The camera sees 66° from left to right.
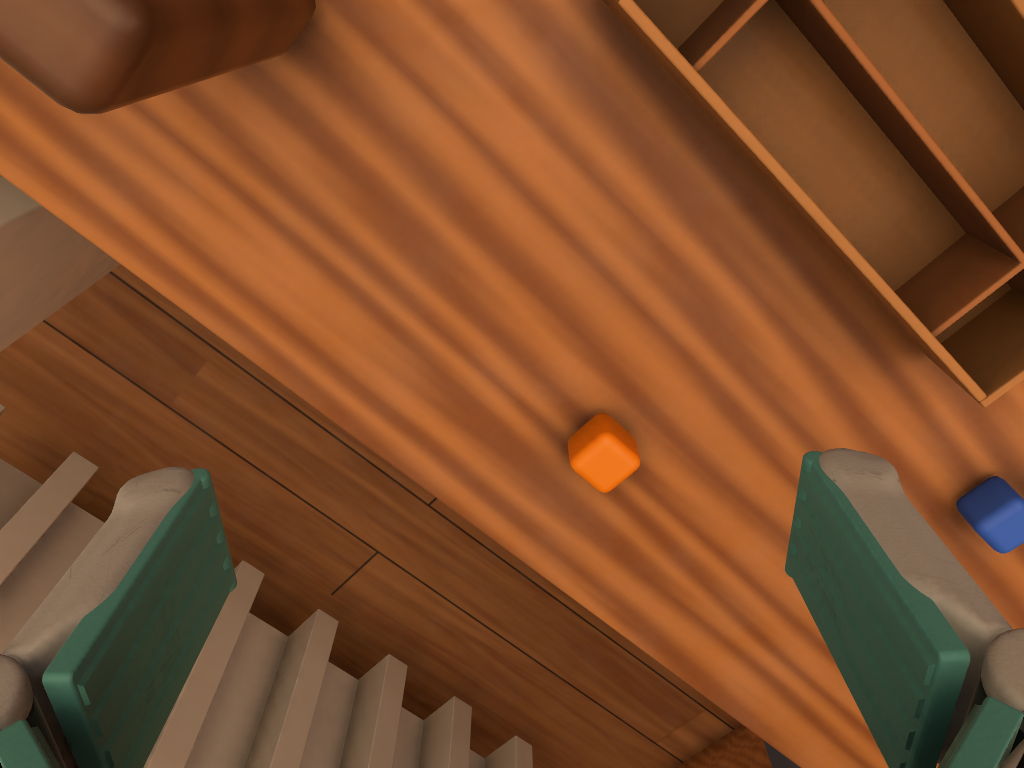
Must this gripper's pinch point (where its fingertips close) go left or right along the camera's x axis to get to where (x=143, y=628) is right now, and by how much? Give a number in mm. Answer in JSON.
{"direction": "left", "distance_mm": 49}

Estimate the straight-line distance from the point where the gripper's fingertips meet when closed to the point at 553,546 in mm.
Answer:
285

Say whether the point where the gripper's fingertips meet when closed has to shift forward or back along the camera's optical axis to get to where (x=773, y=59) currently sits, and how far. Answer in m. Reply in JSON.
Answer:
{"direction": "forward", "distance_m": 0.166}

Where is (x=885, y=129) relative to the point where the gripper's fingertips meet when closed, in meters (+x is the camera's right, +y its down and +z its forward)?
(0.146, -0.122, 0.171)

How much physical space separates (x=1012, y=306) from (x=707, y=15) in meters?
0.180

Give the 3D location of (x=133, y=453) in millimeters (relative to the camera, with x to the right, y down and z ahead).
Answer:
(-593, 109, 1233)

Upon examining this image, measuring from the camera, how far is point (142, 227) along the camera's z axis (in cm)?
33.4

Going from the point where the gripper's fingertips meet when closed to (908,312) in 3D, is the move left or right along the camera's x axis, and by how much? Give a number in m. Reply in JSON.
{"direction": "right", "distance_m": 0.151}

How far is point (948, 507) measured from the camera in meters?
0.401

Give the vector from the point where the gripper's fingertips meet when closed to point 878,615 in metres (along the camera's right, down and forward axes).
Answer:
(0.049, 0.008, -0.031)

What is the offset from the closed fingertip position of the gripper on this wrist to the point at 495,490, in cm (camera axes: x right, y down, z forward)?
(-0.8, 3.1, 26.1)

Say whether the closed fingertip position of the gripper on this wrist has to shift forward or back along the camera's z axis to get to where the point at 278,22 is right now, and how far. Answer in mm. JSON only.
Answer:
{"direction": "forward", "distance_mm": 113}

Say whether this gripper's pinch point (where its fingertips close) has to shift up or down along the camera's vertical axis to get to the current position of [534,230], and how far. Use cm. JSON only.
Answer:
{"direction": "up", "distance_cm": 8.8}

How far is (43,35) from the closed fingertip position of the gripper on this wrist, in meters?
0.129

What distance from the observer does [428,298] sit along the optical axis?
0.349 metres

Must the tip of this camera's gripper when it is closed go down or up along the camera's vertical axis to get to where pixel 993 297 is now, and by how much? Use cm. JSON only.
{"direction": "up", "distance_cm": 6.0}

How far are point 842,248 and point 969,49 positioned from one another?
0.095 meters

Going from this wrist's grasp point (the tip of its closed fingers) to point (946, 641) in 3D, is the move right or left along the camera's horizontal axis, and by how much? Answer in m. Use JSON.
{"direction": "right", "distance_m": 0.051}

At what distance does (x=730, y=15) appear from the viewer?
0.268 m

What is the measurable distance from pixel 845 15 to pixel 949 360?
137 millimetres
